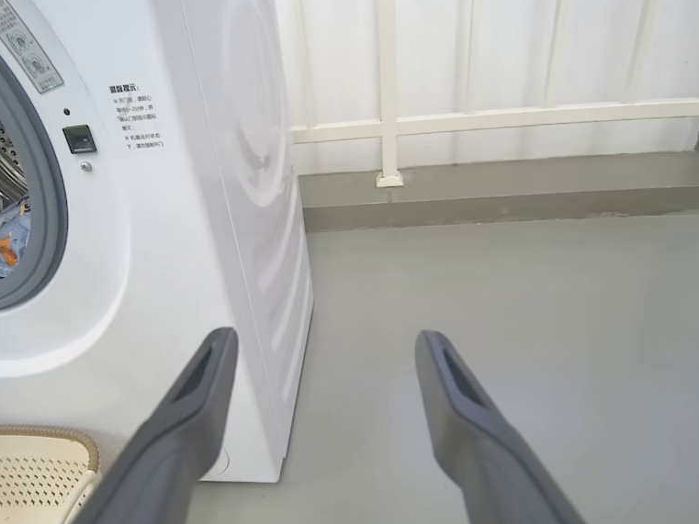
Q: How far from the camera would you say the spot at pixel (117, 313) is?
A: 40.6 centimetres.
Q: Depth reading at the spot at pixel (166, 205)?
A: 34.7 centimetres.
Q: Report the depth value at the spot at pixel (393, 258).
A: 104.5 centimetres.
